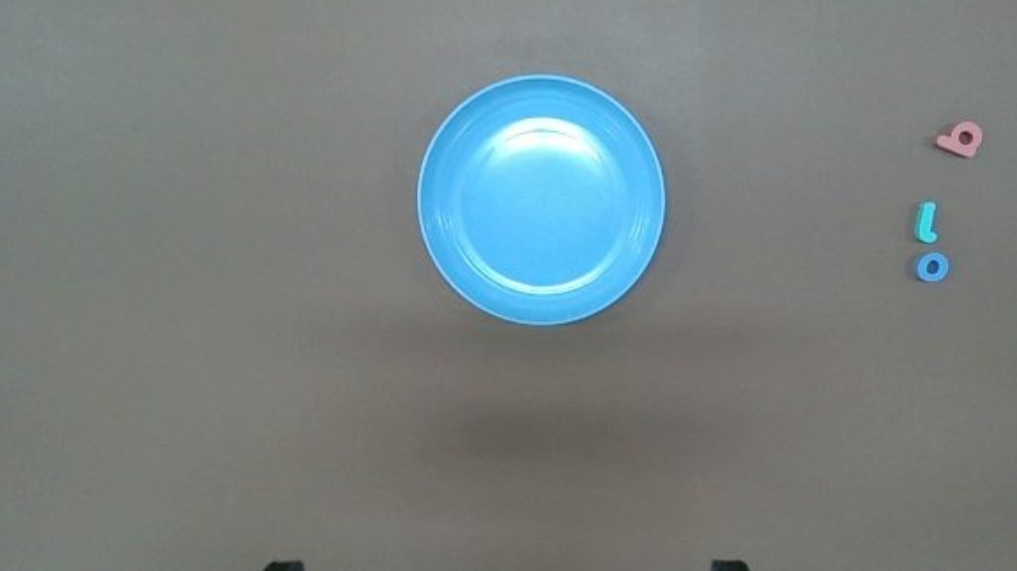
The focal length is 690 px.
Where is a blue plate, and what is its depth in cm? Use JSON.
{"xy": [542, 195], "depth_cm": 56.2}
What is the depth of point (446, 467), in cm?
61.7
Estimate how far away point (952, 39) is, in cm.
52.9
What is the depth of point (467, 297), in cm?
56.8
